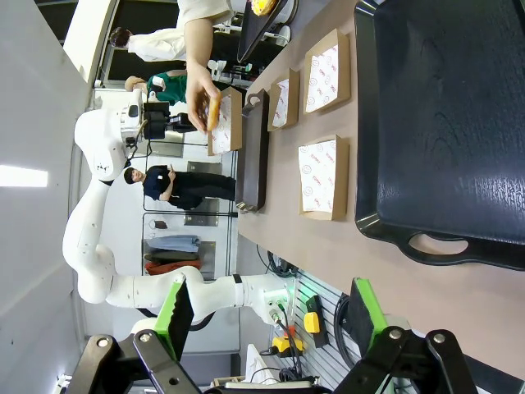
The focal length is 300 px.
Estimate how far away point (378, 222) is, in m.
0.394
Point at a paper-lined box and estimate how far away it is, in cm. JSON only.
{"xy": [225, 139], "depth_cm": 64.5}
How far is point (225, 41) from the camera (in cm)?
214.4
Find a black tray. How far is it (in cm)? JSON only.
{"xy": [441, 63], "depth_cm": 28.3}
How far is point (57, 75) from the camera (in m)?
2.430
